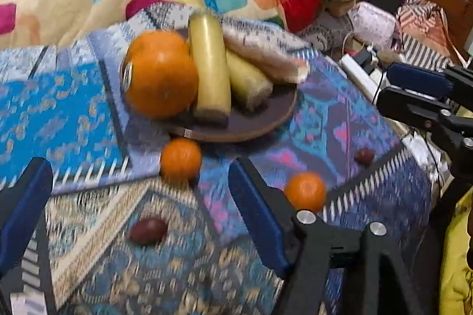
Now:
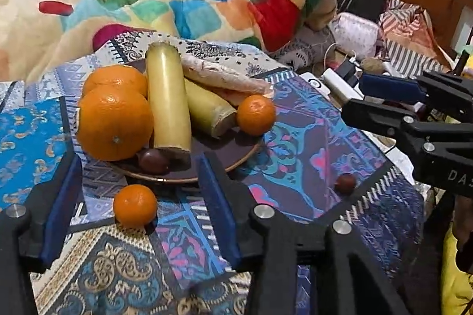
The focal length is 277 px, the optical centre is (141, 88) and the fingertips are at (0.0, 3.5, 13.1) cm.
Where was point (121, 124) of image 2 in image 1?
[171, 83]
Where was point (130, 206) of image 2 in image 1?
[176, 161]
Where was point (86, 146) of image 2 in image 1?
[137, 102]
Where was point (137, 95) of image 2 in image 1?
[186, 57]
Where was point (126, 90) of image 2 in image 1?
[175, 52]
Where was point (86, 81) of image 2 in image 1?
[132, 44]
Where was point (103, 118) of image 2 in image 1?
[156, 76]
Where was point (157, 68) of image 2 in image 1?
[200, 35]
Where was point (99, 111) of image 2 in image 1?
[153, 69]
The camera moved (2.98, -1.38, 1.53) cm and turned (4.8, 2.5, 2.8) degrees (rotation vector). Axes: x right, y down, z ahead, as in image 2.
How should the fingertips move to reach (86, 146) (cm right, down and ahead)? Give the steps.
In image 1: (137, 102)
Lens distortion: small
With the camera's turn undone = (137, 102) rotated by (-4.8, -2.5, -2.8) degrees = (126, 126)
Parallax in x = 126 - 86 = 40 px
Pixels from centre = 126 - 141 = -15 px
Depth = (focal length * move right - pixels from centre * move ahead) / parallax = (277 * 2.98 - (-15) * 1.53) / 40 = (825.46 - (-22.95)) / 40 = 848.41 / 40 = 21.2 cm
Right of the camera ~ -4.3 cm
Down from the camera ~ 4.6 cm
Offset = (right, down, depth) - fingertips = (-4.3, 4.6, 21.2) - (0.0, 3.5, 13.1) = (-4.3, 1.1, 8.1) cm
Is that point where the fingertips would close? no
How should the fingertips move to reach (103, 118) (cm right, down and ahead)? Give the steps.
In image 1: (156, 76)
Lens distortion: small
With the camera's turn undone = (156, 76) rotated by (-4.8, -2.5, -2.8) degrees = (144, 99)
Parallax in x = 144 - 103 = 41 px
Pixels from centre = 144 - 141 = 3 px
Depth = (focal length * move right - pixels from centre * move ahead) / parallax = (277 * 2.98 - 3 * 1.53) / 41 = (825.46 - 4.59) / 41 = 820.87 / 41 = 20.0 cm
Right of the camera = (x - centre x) * depth / focal length = (103 - 141) * 20.0 / 277 = -2.7 cm
Down from the camera = (y - centre y) * depth / focal length = (118 - 88) * 20.0 / 277 = 2.2 cm
Offset = (right, down, depth) - fingertips = (-2.7, 2.2, 20.0) - (0.0, 3.5, 13.1) = (-2.7, -1.3, 6.9) cm
Is that point where the fingertips would close? no
